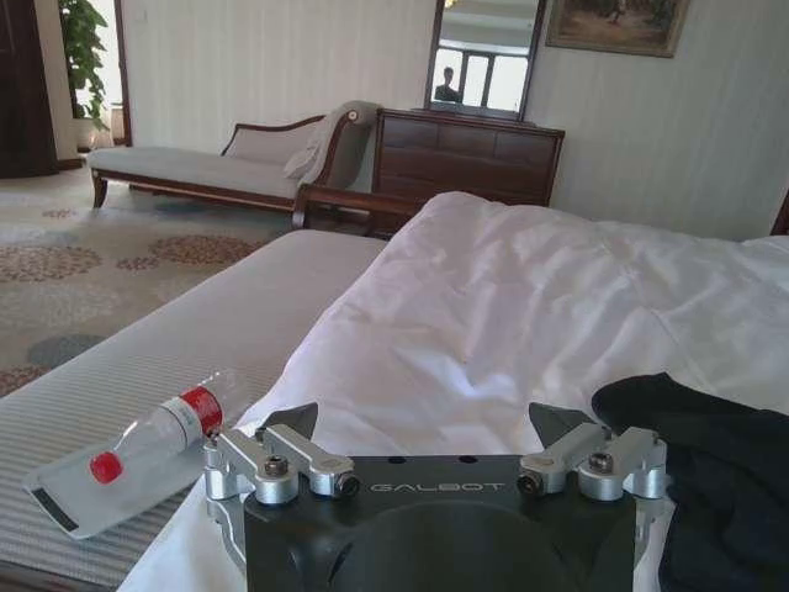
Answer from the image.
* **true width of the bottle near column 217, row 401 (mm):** 61
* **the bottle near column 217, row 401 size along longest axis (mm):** 210
